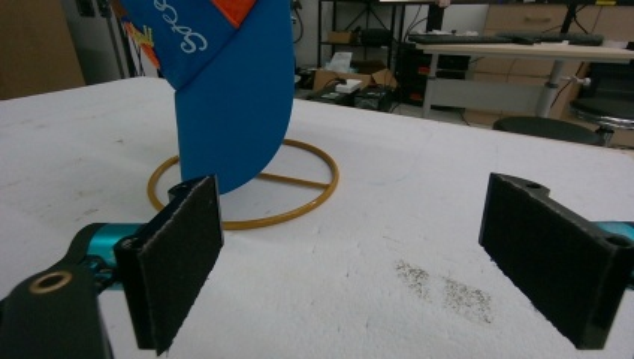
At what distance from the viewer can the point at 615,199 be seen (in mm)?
258

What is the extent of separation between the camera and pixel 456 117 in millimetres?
2513

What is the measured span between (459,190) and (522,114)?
1.772 m

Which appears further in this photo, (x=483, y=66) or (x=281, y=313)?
(x=483, y=66)

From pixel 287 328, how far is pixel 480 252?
5.03 inches

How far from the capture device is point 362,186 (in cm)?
27.2

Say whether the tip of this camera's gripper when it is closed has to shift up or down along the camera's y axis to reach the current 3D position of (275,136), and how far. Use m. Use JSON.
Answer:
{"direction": "up", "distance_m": 0.031}

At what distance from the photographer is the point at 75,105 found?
1.550 feet

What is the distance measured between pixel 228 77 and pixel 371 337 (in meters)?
0.157

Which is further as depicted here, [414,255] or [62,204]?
[62,204]

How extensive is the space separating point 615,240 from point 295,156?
274 mm

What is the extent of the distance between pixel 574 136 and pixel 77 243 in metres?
1.282

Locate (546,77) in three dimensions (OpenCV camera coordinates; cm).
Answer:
(140.1, -62.2, 196.8)

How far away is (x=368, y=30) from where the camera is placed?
2974 millimetres

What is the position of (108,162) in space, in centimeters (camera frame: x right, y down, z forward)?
(-19.7, -1.6, 30.5)

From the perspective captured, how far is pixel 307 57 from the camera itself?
345.2 cm

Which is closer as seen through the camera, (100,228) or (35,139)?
(100,228)

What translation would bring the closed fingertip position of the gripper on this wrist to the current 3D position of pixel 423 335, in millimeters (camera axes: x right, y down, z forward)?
(41, 66, 38)

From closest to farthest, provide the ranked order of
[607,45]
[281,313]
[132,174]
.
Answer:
[281,313], [132,174], [607,45]

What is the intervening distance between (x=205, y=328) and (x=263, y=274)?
0.041 m

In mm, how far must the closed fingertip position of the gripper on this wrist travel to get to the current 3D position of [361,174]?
183

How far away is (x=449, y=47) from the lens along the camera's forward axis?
1283 millimetres

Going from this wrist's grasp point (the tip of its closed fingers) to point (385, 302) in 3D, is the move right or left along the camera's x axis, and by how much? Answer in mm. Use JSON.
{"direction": "right", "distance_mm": 26}

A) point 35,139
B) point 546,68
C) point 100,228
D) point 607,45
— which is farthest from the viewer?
point 546,68

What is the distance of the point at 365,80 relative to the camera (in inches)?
98.08

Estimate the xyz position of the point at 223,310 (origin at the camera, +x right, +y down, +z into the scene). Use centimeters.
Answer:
(-4.6, 6.5, 16.1)

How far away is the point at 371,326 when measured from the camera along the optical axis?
0.154 m
